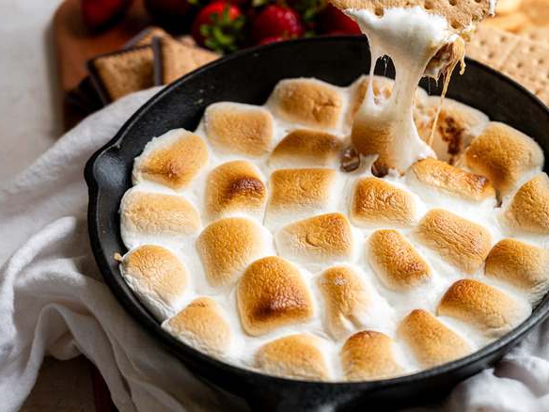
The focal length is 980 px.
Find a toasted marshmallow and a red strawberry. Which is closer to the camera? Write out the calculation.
Toasted marshmallow: at (482, 308), depth ≈ 40.2 cm
Red strawberry: at (276, 23), depth ≈ 58.5 cm
Comparison: 40.2 < 58.5
Closer: toasted marshmallow
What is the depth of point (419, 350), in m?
0.392
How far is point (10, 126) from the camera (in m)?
0.602
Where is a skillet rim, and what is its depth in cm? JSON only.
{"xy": [328, 386], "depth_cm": 36.4}
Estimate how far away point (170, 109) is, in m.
0.479
